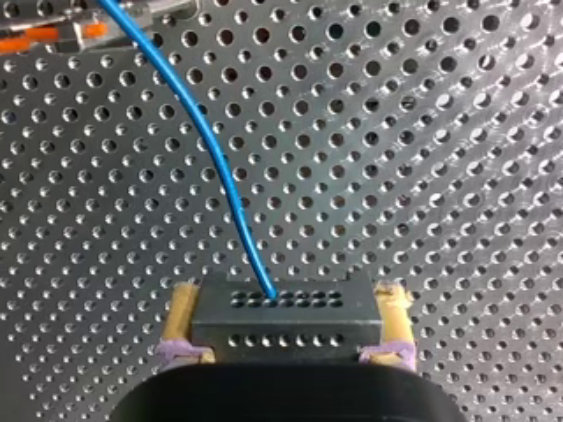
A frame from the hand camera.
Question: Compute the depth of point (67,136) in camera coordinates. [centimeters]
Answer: Point (67,136) sits about 32.9 cm away.

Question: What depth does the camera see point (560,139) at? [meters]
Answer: Depth: 0.302 m.

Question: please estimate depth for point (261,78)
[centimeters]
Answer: It's about 30.5 cm away.

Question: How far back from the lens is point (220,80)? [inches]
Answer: That's 12.0 in.

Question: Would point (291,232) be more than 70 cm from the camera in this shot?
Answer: no

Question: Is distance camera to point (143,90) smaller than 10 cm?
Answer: no

